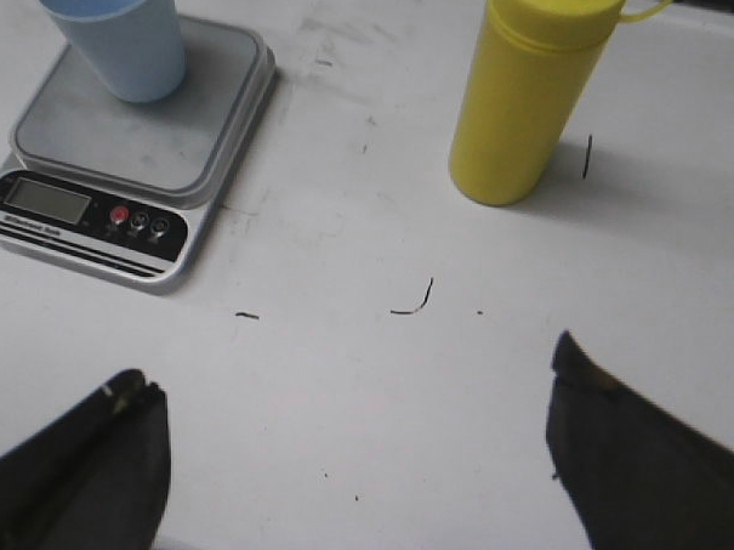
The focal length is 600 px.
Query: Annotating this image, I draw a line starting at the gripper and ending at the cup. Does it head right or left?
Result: left
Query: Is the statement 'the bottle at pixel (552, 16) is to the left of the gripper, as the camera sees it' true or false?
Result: false
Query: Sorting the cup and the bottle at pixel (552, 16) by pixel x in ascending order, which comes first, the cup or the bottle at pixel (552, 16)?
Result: the cup
